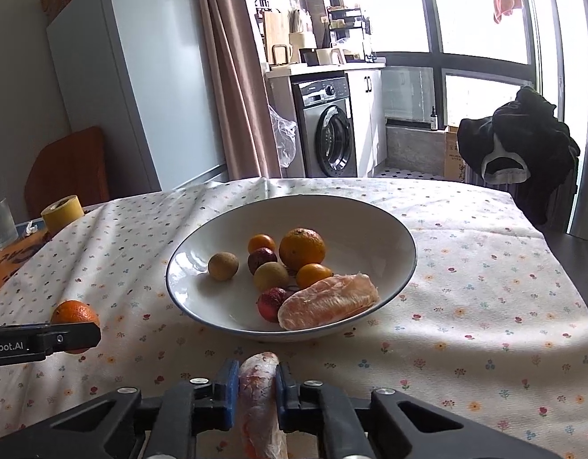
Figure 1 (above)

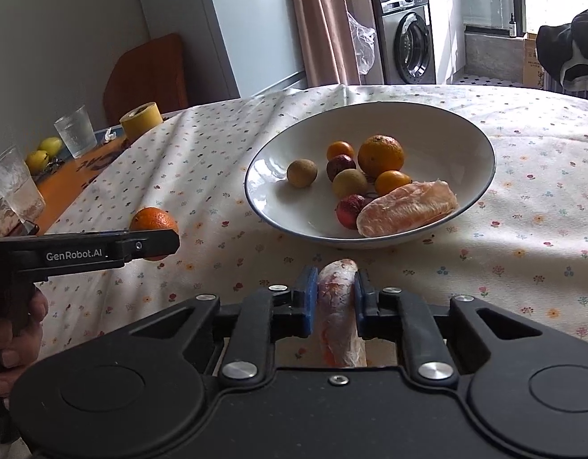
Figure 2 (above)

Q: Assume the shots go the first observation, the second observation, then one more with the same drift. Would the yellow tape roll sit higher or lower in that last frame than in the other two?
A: higher
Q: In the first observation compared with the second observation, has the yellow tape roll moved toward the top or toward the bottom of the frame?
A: toward the bottom
